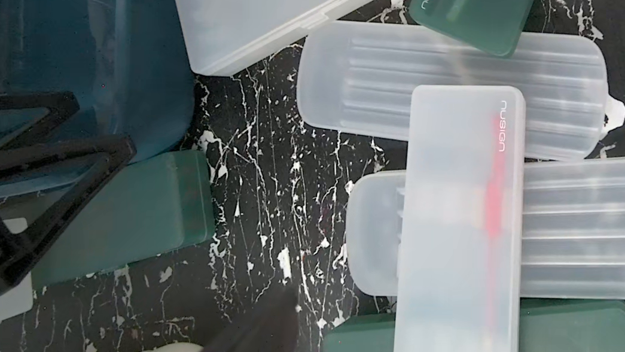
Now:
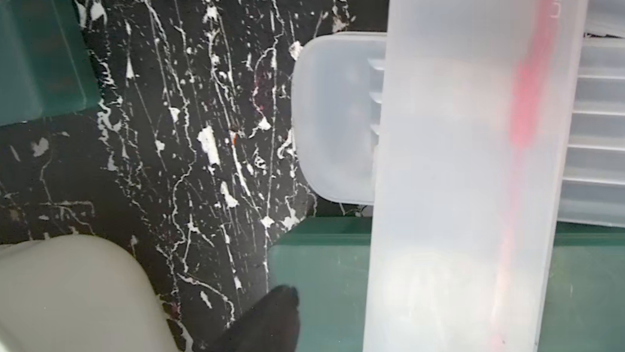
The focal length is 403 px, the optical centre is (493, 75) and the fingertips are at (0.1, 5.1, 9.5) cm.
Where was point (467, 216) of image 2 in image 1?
[460, 293]
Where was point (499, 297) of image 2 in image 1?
out of view
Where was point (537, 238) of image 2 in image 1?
[505, 303]
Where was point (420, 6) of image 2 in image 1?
[426, 152]
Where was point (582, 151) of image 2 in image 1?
[545, 241]
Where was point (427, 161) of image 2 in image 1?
[432, 254]
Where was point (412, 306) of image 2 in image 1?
out of view
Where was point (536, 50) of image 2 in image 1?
[495, 173]
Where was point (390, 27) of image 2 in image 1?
[408, 165]
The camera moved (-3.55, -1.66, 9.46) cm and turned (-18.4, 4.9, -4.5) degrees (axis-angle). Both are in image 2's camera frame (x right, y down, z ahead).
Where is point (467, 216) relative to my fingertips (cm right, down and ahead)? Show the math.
In image 1: (460, 293)
Lens distortion: small, but non-square pixels can throw off triangulation
Estimated depth ≈ 15.8 cm
Right of the camera ≈ -1.0 cm
Down from the camera ≈ 5.2 cm
Offset = (right, down, depth) − fingertips = (-1.0, 5.2, 15.8) − (0.1, 5.1, 9.5) = (-1.1, 0.1, 6.3) cm
If I closed now, would that point be between the fingertips? no
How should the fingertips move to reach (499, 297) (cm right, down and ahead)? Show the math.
In image 1: out of view, so can't triangulate
Estimated depth ≈ 15.9 cm
Right of the camera ≈ 0.2 cm
Down from the camera ≈ 8.2 cm
Offset = (right, down, depth) − fingertips = (0.2, 8.2, 15.9) − (0.1, 5.1, 9.5) = (0.1, 3.1, 6.4) cm
If I closed now, would that point be between the fingertips? no
